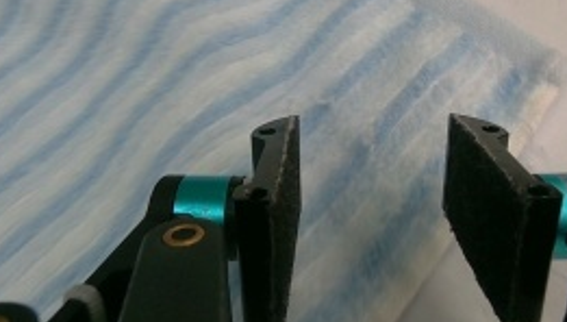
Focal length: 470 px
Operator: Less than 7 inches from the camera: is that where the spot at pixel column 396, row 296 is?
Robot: Yep.
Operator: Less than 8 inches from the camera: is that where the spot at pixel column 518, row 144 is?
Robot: Yep.
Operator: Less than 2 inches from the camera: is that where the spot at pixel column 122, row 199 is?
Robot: Nope.
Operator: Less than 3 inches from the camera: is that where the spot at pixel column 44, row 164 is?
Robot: Nope.
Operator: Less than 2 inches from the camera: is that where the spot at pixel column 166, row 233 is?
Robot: Nope.
